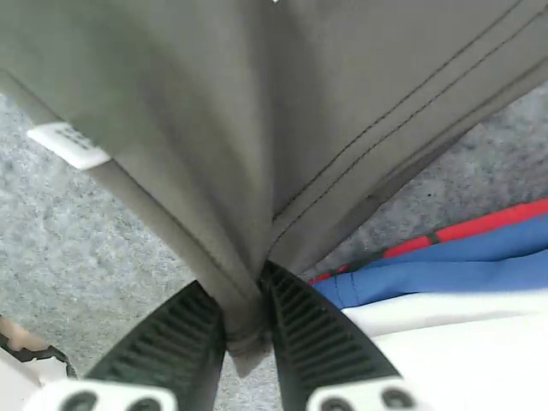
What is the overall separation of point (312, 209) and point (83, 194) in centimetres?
11.2

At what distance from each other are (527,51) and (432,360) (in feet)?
0.380

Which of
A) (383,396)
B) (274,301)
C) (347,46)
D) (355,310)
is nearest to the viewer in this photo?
(383,396)

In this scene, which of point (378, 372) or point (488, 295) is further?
point (488, 295)

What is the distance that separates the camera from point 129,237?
0.639ft

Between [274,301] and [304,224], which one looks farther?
[304,224]

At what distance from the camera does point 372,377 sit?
8.1cm

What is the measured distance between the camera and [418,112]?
141mm

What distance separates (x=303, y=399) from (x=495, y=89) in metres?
0.121

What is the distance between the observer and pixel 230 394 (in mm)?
248

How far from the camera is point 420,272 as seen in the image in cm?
15.0

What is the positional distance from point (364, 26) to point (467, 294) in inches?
4.14

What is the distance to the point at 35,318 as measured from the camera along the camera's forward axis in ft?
0.754

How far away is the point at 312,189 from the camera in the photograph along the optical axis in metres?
0.153

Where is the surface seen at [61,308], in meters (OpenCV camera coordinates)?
(-0.128, 0.060, 0.224)

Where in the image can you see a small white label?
[71,144]

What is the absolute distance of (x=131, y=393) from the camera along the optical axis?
7.0cm

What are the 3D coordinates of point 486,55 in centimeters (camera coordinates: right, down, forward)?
(7.0, -5.2, 13.3)
